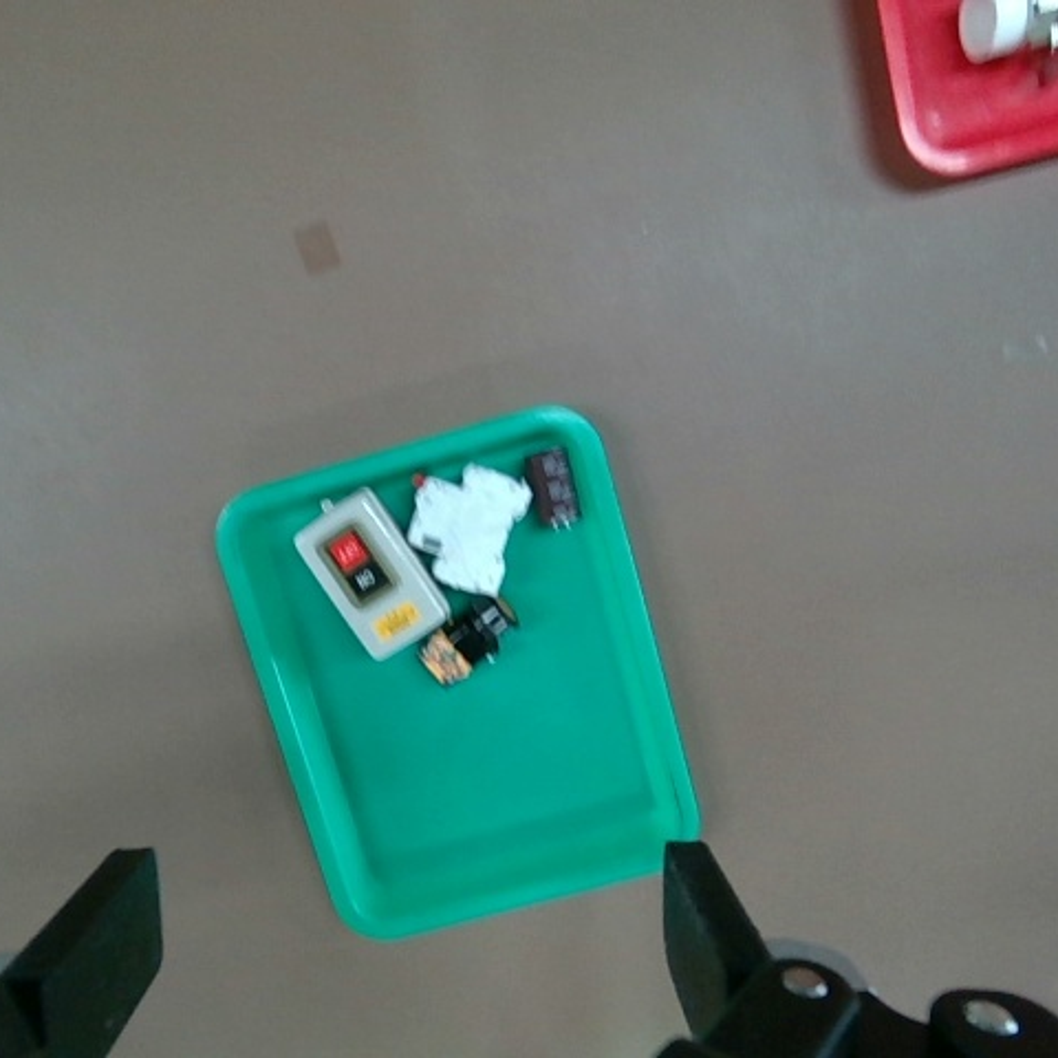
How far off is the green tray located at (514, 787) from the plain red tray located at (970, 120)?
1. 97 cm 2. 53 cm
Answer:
2. 53 cm
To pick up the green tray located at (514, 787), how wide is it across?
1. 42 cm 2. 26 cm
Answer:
2. 26 cm
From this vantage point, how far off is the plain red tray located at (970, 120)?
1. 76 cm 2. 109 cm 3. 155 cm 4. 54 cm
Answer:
4. 54 cm
